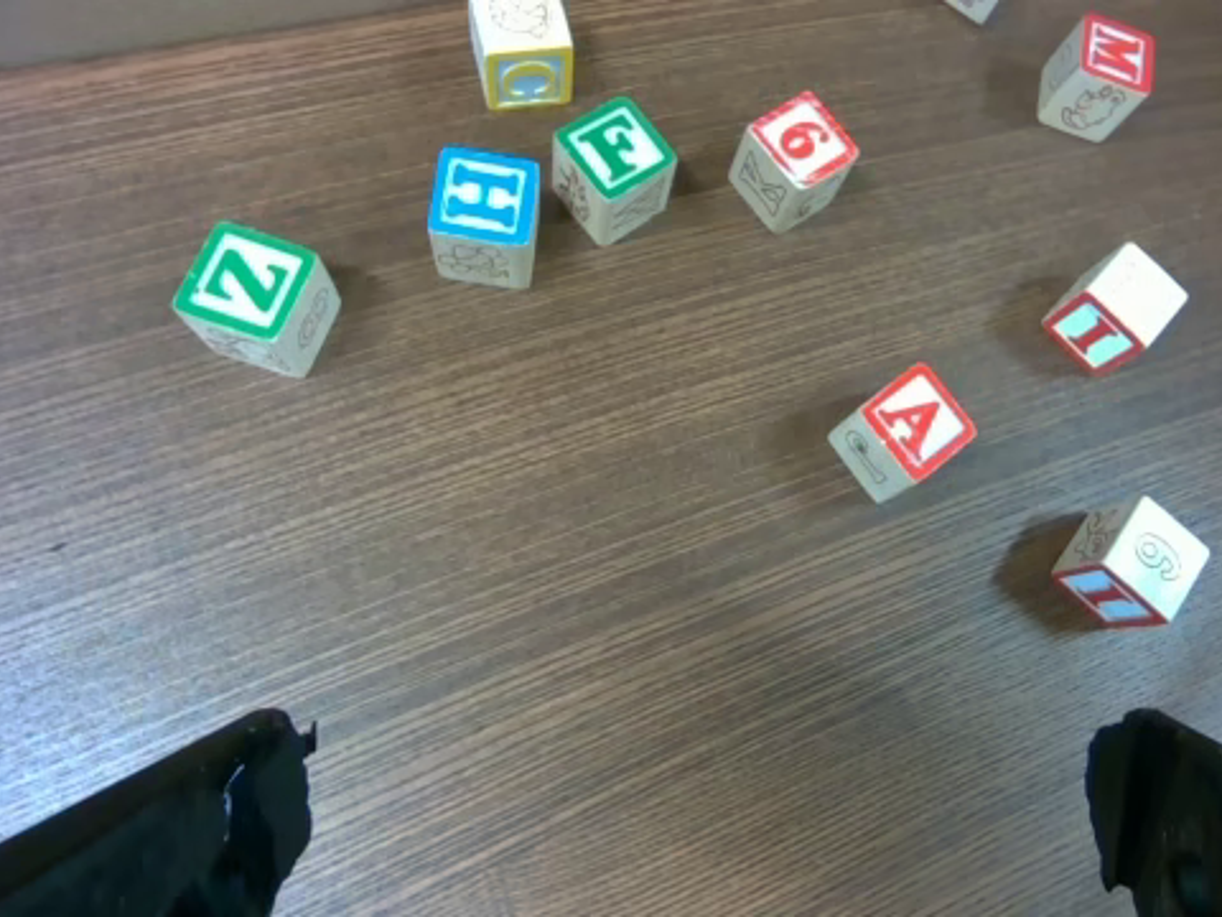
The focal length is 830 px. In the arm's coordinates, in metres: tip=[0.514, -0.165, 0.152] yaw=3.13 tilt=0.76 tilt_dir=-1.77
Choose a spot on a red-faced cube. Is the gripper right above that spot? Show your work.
Red-faced cube: pixel (795, 154)
Where the gripper would land: (617, 724)
Offset right in the picture ≈ 0.050 m
Offset up in the picture ≈ 0.180 m
Picture right, in the arm's axes = (cos(yaw), sin(yaw)) = (cos(3.13), sin(3.13)) = (-1.000, 0.012)
Picture up, in the arm's axes = (-sin(yaw), cos(yaw)) = (-0.012, -1.000)
Move = offset right × picture right + offset up × picture up = 0.050 × (-1.000, 0.012) + 0.180 × (-0.012, -1.000) = (-0.052, -0.179) m
Target = tip + move = (0.514, -0.165) + (-0.052, -0.179) = (0.462, -0.344) m
Distance to move = √((-0.052)² + (-0.179)²) = 0.186 m
Lined up (within 0.02 m)? 0.186 ≥ 0.02, so no
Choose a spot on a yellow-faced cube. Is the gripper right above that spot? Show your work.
Yellow-faced cube: pixel (540, 77)
Where the gripper would land: (617, 724)
Offset right in the picture ≈ -0.035 m
Offset up in the picture ≈ 0.208 m
Picture right, in the arm's axes = (cos(yaw), sin(yaw)) = (cos(3.13), sin(3.13)) = (-1.000, 0.012)
Picture up, in the arm's axes = (-sin(yaw), cos(yaw)) = (-0.012, -1.000)
Move = offset right × picture right + offset up × picture up = -0.035 × (-1.000, 0.012) + 0.208 × (-0.012, -1.000) = (0.033, -0.208) m
Target = tip + move = (0.514, -0.165) + (0.033, -0.208) = (0.547, -0.373) m
Distance to move = √(0.033² + (-0.208)²) = 0.211 m
Lined up (within 0.02 m)? 0.211 ≥ 0.02, so no
